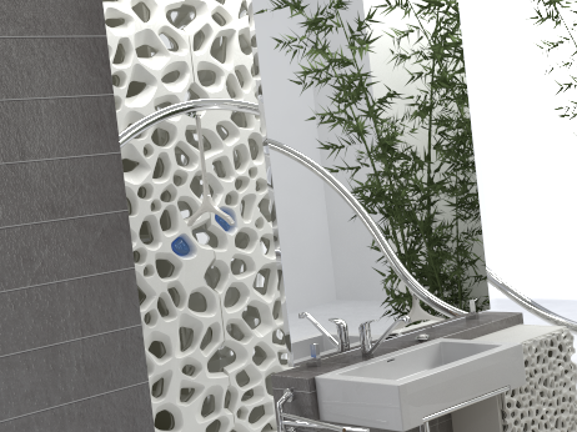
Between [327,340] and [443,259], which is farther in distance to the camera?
[443,259]

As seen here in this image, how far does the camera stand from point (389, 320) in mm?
4171

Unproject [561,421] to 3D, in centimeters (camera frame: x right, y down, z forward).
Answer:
(105, 79, 422)

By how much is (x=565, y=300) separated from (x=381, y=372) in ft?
24.4

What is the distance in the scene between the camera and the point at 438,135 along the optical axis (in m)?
4.39

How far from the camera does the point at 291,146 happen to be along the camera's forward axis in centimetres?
388

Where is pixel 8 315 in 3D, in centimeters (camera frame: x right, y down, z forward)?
(-59, 21, 239)

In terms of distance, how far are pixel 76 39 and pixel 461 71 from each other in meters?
2.31

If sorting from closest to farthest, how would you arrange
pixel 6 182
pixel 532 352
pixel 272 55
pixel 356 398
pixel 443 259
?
pixel 6 182 → pixel 356 398 → pixel 272 55 → pixel 532 352 → pixel 443 259

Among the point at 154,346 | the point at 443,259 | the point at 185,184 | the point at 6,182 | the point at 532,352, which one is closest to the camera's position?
the point at 6,182

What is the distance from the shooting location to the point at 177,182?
21.0ft

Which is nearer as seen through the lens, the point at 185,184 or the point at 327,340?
the point at 327,340

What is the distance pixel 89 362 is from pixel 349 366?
1.50 m

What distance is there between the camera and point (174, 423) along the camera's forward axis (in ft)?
20.9

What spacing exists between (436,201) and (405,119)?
0.36m

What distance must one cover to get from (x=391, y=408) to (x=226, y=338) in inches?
122

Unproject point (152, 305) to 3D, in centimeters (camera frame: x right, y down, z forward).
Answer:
(-74, 49, 617)

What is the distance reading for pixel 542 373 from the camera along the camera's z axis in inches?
163

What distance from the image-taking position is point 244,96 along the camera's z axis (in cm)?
664

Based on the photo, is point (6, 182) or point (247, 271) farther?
point (247, 271)

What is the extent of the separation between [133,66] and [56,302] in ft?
12.5

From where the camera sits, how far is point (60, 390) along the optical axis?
2460 millimetres

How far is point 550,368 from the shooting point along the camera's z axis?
4.20m
